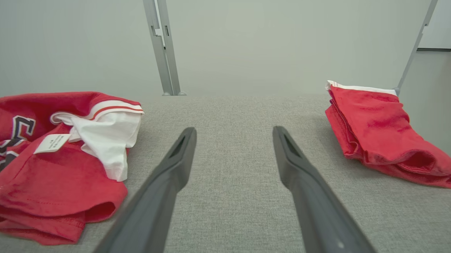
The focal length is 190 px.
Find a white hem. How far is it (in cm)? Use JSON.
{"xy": [365, 88], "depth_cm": 31.1}
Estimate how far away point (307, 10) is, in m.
0.675
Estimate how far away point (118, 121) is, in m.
0.239
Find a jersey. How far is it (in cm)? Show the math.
Pixel: (49, 164)
Endpoints: (38, 242), (69, 92)
Apparent size = √((69 − 38)² + (242 − 92)²) = 153 px
Physical size ≈ 16.5 cm
Depth = focal length × physical size ÷ apparent size = 190 × 16.5 ÷ 153 = 20.5 cm
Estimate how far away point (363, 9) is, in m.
0.674
